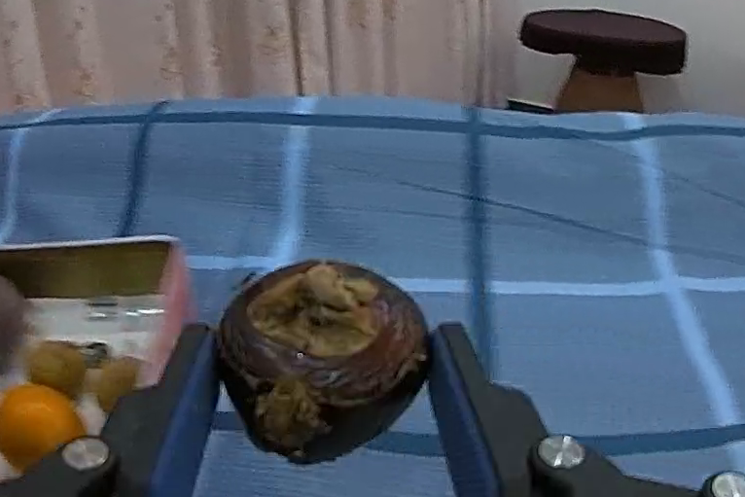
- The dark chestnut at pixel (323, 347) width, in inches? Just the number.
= 1.6
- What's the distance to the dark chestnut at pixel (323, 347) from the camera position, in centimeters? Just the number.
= 10.9
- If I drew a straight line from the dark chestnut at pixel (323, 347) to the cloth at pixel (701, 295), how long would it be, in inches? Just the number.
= 10.0
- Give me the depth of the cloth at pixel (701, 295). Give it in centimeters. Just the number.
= 26.4
